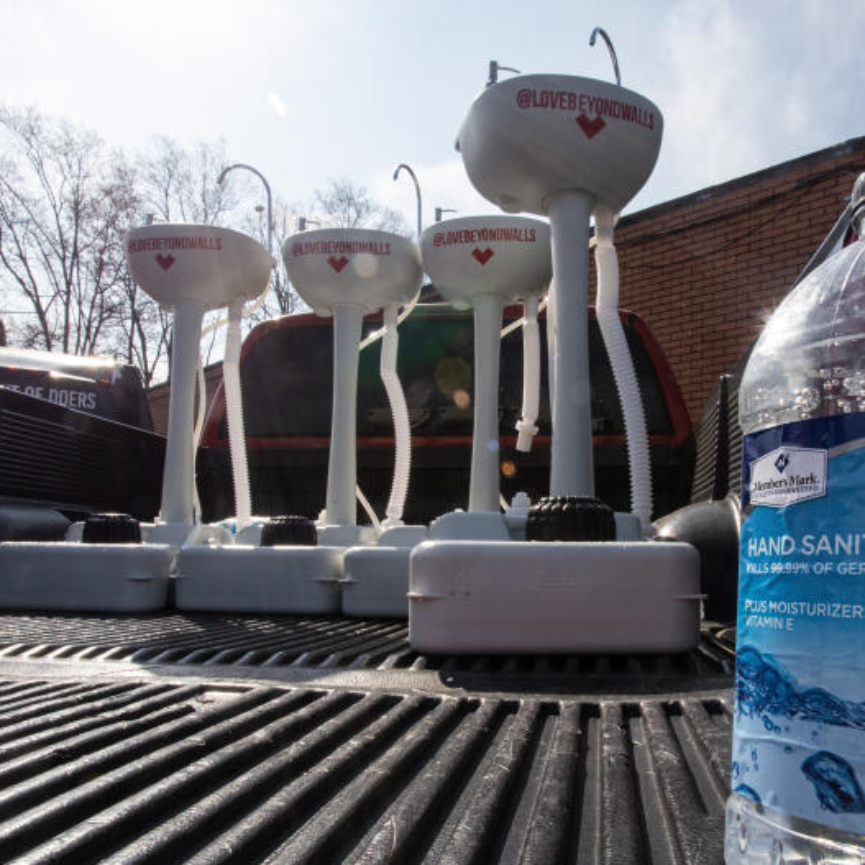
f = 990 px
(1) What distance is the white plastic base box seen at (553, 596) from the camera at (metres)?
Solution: About 1.360 m.
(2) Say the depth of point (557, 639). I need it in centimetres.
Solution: Estimated at 136.4 cm.
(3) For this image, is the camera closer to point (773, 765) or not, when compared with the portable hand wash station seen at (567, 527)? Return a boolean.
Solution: True
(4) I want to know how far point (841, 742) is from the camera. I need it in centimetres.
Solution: I'd estimate 63.2 cm.
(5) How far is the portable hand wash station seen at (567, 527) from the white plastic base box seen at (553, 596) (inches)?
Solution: They're about 4.7 in apart.
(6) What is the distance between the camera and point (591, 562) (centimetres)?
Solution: Depth: 135.4 cm.
